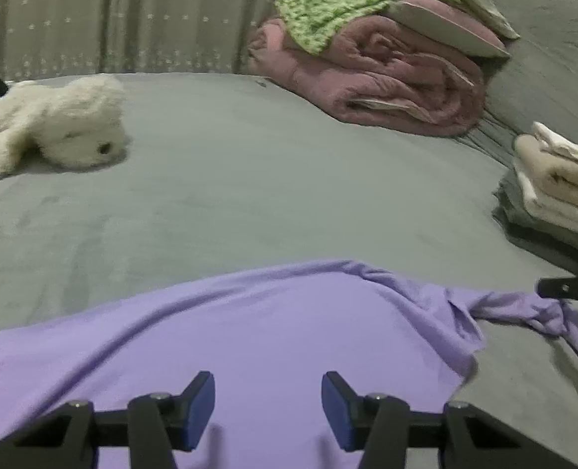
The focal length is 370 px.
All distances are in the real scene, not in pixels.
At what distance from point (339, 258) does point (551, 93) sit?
914mm

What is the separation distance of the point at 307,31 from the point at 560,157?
0.768m

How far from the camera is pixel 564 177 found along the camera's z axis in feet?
1.317

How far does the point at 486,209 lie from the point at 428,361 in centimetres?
42.6

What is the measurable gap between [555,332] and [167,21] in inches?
90.26

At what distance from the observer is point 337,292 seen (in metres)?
0.281

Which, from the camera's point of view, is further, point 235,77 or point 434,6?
point 235,77

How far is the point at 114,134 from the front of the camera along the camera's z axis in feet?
1.428

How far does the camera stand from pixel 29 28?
152.7 centimetres

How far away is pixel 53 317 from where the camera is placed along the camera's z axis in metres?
0.202

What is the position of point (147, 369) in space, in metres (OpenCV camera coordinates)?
(-0.077, 0.072, 0.184)

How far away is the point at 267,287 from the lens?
0.891 ft

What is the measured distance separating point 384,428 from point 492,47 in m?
1.162

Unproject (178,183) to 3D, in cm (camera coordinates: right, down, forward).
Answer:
(-12.3, -6.0, 40.6)

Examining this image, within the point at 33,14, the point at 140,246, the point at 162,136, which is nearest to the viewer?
the point at 140,246

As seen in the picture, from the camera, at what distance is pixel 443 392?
0.687ft

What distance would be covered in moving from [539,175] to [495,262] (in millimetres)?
151

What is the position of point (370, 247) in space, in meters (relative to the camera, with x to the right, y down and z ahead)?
(0.079, 0.011, 0.359)

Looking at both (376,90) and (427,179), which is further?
(376,90)

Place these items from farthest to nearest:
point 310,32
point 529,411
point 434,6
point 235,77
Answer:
point 235,77
point 310,32
point 434,6
point 529,411

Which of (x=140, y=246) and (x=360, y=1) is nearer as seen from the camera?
(x=140, y=246)

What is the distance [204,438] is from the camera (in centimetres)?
15.7

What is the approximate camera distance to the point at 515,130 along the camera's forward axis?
88.6 centimetres
